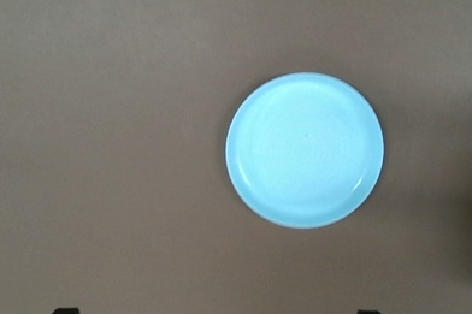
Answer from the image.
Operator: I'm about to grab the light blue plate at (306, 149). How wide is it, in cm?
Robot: I'd estimate 18.6cm.
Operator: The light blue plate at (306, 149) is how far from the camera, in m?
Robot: It's 0.568m away.
